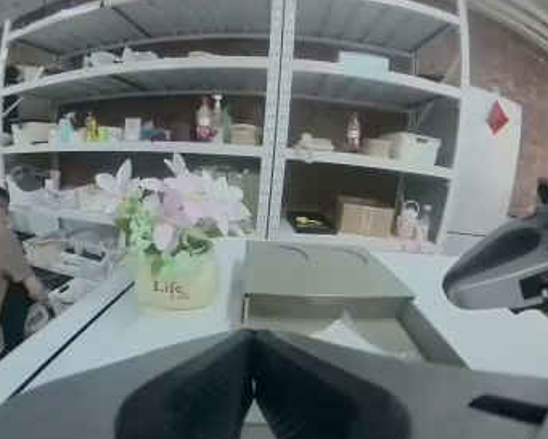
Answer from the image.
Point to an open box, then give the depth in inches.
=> (314, 278), 13 inches
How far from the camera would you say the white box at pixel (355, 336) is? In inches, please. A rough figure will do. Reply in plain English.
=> Looks like 11 inches.
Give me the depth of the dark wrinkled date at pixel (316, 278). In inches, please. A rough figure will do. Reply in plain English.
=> There isn't a dark wrinkled date in this view.
